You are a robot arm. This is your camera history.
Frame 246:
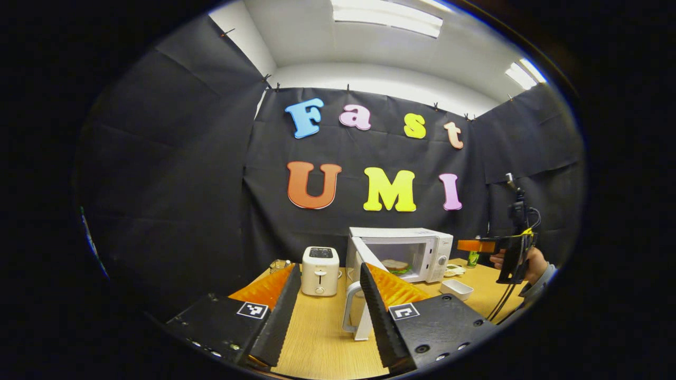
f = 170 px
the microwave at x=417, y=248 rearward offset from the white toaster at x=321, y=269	14.2cm
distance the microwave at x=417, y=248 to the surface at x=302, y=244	58.1cm
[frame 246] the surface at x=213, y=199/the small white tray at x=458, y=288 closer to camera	The small white tray at x=458, y=288
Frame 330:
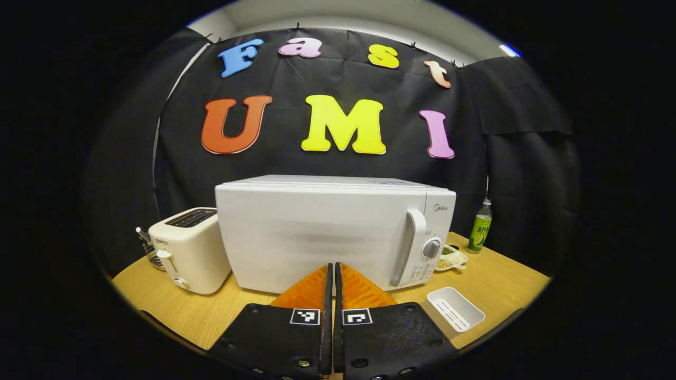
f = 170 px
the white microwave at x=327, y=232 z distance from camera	22.9cm
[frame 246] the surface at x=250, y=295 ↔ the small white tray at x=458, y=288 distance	62.4cm
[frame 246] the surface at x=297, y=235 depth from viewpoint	87.6cm
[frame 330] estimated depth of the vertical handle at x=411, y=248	21.8cm
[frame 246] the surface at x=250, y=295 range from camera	7.7cm
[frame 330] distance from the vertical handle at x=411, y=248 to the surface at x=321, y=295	17.1cm
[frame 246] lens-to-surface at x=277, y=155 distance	93.3cm
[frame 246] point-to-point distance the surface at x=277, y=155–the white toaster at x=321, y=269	75.7cm
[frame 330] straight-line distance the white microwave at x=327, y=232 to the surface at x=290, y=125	53.9cm
